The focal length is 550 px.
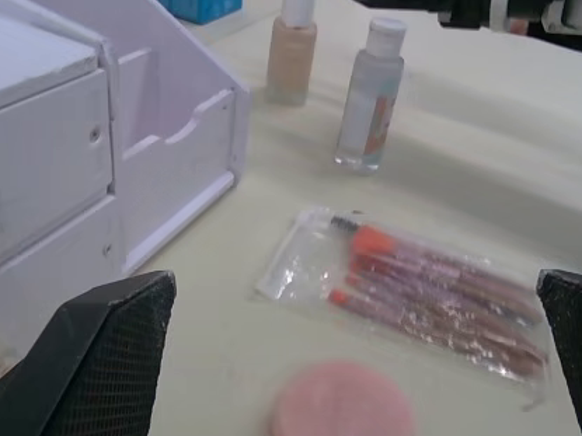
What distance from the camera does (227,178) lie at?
33.9 cm

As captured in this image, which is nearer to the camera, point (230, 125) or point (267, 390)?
point (267, 390)

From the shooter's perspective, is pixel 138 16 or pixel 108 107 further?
pixel 138 16

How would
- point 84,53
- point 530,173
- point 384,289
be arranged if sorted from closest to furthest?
point 84,53 → point 384,289 → point 530,173

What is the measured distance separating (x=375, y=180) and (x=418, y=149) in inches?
2.55

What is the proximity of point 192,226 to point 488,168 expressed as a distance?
23.0 centimetres

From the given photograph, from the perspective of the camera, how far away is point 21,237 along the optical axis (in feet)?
0.619

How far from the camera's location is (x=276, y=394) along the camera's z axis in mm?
233

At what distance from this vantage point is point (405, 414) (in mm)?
220

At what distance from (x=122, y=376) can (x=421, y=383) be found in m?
0.195

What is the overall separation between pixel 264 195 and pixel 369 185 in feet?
0.244

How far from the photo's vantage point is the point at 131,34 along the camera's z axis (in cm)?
32.0

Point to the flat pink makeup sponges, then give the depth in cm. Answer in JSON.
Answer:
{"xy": [341, 431], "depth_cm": 21.6}

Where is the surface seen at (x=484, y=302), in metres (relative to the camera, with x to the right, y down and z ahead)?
(0.103, 0.045, 0.291)

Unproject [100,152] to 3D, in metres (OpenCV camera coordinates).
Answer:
(-0.073, -0.025, 0.213)

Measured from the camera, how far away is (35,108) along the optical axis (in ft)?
0.587

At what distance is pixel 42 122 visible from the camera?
0.601 ft

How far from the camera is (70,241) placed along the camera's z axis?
0.217 m
